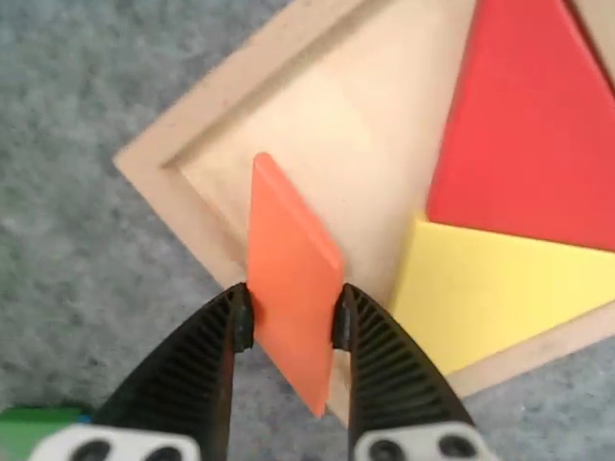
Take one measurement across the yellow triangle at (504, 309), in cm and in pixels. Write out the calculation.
Actual span ≈ 4.9 cm
Edge pixels: (398, 292), (571, 320)
Span in the image = sqrt((571 - 398)^2 + (320 - 292)^2) = 175 px
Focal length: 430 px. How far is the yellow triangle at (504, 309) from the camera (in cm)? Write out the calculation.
Depth = focal length * actual span / span in the image = 430 * 4.9 / 175 = 12.0 cm
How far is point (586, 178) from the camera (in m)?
0.11
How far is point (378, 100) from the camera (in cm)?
11.2
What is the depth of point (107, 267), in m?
0.15
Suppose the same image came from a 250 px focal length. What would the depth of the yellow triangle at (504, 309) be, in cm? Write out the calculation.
Depth = focal length * actual span / span in the image = 250 * 4.9 / 175 = 7.0 cm
